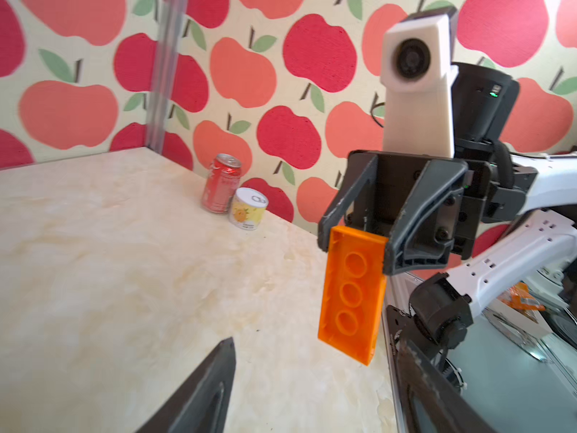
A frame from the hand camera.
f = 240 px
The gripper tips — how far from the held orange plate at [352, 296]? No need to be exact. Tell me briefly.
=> The separation between the fingertips and the held orange plate at [352, 296] measures 3 centimeters.
